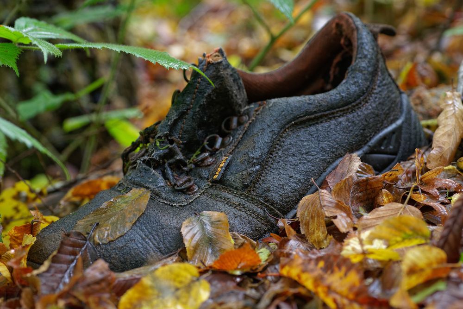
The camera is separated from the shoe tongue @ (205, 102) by 38.3 cm.
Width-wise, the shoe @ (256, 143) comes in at 12.0 cm.
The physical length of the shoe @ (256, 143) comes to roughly 26.9 cm.
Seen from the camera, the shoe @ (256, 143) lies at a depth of 36.9 cm.
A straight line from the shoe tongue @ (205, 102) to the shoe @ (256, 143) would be 4.6 cm long.
